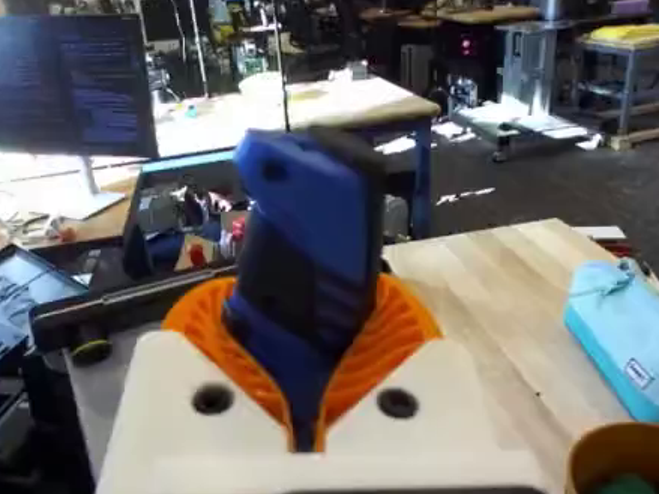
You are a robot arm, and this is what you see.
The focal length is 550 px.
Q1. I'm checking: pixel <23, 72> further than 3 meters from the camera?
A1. nope

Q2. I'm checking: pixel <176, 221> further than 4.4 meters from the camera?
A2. nope

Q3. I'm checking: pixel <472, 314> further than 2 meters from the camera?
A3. nope

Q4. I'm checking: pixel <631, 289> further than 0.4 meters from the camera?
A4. yep

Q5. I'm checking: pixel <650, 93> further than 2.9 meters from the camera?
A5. yep

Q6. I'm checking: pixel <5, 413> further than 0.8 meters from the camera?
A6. nope

